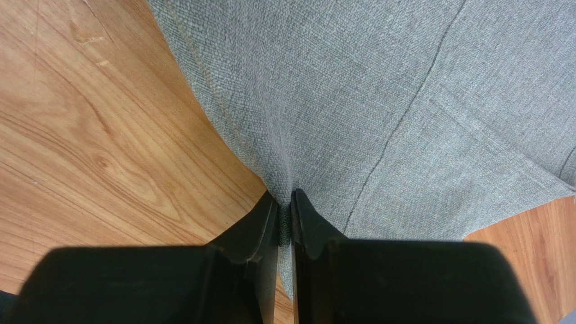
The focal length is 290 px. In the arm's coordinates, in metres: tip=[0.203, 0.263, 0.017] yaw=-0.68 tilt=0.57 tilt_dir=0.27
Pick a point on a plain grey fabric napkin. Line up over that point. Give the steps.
Plain grey fabric napkin: pixel (390, 105)
Spot straight below the gripper: (280, 190)
Gap right in the picture ≈ 0.058 m
Gap up in the picture ≈ 0.042 m
Picture right, in the arm's axes = (cos(yaw), sin(yaw)) = (cos(-0.68), sin(-0.68)) = (0.778, -0.629)
Picture up, in the arm's axes = (-sin(yaw), cos(yaw)) = (0.629, 0.778)
Move = gap right × picture right + gap up × picture up = 0.058 × (0.778, -0.629) + 0.042 × (0.629, 0.778) = (0.072, -0.004) m
Target = tip + move = (0.203, 0.263) + (0.072, -0.004) = (0.275, 0.259) m
Length of the move = √(0.072² + (-0.004)²) = 0.072 m
Lined up to begin with (within 0.02 m)? 0.072 ≥ 0.02, so no
